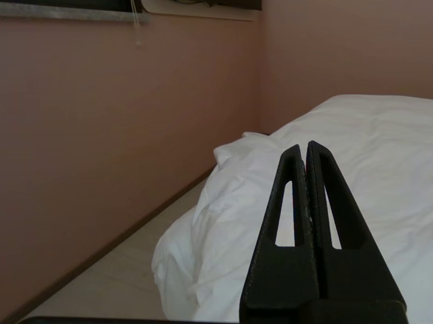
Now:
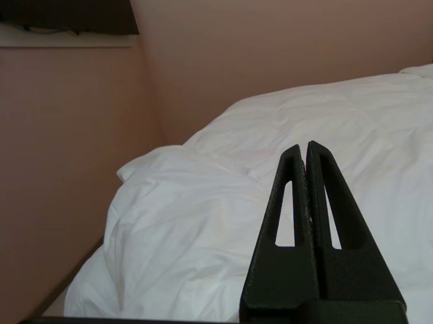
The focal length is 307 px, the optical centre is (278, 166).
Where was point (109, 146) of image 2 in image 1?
[211, 110]
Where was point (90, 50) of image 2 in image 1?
[217, 21]
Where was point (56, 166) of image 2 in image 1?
[167, 119]
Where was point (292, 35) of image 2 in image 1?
[411, 38]
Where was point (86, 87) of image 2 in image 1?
[206, 54]
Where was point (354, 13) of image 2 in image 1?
out of view
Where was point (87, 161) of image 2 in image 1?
[191, 120]
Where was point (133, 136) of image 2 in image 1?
[232, 104]
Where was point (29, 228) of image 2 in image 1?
[137, 166]
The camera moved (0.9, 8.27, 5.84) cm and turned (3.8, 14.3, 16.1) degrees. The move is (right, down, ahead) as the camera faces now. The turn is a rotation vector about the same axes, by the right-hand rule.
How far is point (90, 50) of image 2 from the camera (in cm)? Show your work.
Match in image 1: (217, 21)
Lens distortion: small
With the camera's turn undone = (217, 21) rotated by (-3.8, -14.3, -16.1) degrees = (96, 67)
Shift in y = 67 - 50 = 17 px
Pixels from centre = 67 - 166 = -99 px
Depth = (focal length * move down - pixels from centre * move ahead) / shift = (307 * 8.27 - (-99) * 5.84) / 17 = (2538.89 - (-578.16)) / 17 = 3117.05 / 17 = 183.4 cm
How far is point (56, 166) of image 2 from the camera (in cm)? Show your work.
Match in image 1: (167, 119)
Lens distortion: small
With the camera's turn undone = (167, 119) rotated by (-3.8, -14.3, -16.1) degrees = (64, 183)
Shift in y = 183 - 166 = 17 px
Pixels from centre = 183 - 166 = 17 px
Depth = (focal length * move down - pixels from centre * move ahead) / shift = (307 * 8.27 - 17 * 5.84) / 17 = (2538.89 - 99.28) / 17 = 2439.61 / 17 = 143.5 cm
